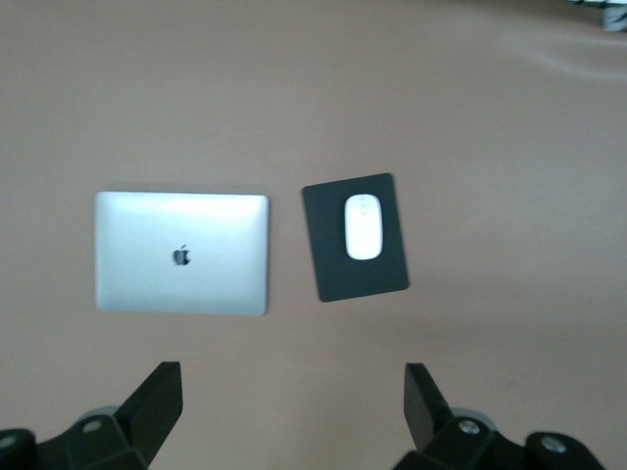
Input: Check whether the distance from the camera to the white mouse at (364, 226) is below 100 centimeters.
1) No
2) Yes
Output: 2
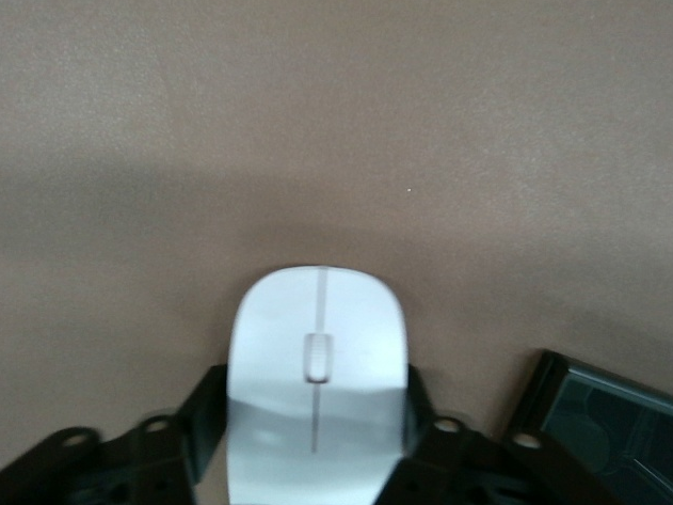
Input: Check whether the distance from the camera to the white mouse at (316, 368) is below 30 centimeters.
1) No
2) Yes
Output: 2
